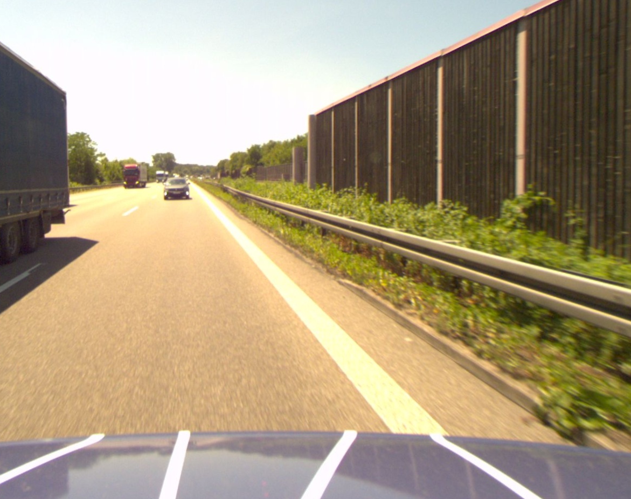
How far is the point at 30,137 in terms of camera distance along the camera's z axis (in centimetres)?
892

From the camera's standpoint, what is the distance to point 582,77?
5.84 meters

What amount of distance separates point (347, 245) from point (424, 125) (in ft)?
8.72

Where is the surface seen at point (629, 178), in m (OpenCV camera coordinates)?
(2.80, -0.71, 5.52)

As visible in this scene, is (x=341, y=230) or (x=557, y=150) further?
(x=341, y=230)

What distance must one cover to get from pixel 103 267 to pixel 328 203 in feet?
20.0

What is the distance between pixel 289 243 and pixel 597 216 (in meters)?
6.21

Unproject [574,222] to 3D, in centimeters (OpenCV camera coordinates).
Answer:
(262, -34, 621)

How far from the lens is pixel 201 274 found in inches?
326

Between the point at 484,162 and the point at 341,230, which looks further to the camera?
the point at 341,230

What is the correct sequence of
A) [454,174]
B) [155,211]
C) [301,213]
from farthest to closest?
[155,211] → [301,213] → [454,174]

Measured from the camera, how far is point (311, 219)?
10605mm

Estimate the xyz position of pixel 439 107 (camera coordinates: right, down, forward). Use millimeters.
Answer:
(1918, -2358, 8687)

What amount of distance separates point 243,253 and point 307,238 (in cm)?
203

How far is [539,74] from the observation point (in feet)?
21.4

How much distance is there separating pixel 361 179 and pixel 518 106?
5.66 metres

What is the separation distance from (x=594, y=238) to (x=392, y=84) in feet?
18.1

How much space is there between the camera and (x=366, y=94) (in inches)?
458

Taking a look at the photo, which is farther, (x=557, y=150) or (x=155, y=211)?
(x=155, y=211)

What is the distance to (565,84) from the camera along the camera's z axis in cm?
618

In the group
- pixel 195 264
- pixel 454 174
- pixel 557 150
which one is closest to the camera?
pixel 557 150

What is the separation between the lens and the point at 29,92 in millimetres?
8832

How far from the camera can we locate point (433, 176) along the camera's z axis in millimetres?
9071
